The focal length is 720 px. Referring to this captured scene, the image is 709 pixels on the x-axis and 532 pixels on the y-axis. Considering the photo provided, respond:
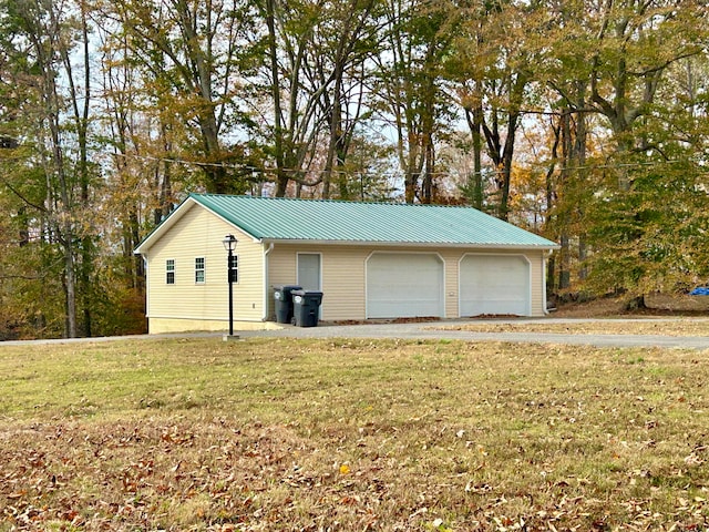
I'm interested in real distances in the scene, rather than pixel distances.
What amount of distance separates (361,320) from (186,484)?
15.1 meters

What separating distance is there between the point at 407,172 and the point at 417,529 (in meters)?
30.8

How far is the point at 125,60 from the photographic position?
29.5 meters

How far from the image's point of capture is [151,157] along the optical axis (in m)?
28.7

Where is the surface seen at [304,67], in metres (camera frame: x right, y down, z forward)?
(-2.33, -9.20, 33.12)

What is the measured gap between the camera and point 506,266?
22500 millimetres

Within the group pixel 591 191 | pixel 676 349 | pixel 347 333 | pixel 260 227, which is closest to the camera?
pixel 676 349

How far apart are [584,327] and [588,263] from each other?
907 cm

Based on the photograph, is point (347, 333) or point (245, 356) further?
point (347, 333)

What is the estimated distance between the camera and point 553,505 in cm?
419

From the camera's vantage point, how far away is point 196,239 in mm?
21797

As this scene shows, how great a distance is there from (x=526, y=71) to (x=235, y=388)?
21346mm

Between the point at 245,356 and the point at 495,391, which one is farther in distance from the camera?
the point at 245,356

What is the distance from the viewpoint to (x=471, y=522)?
3.99m

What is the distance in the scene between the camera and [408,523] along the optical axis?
4.00 meters

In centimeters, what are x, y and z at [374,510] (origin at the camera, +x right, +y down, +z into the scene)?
(12, 143, 419)

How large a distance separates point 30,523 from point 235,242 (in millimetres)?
11284

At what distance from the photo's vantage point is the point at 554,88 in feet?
83.6

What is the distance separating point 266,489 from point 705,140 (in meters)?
23.6

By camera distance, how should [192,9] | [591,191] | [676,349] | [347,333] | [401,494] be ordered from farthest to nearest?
[192,9] → [591,191] → [347,333] → [676,349] → [401,494]

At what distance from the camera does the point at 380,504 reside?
14.1ft

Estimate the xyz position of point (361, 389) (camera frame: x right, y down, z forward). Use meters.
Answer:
(0.08, 1.37, 7.96)

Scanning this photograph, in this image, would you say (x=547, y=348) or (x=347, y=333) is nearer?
(x=547, y=348)
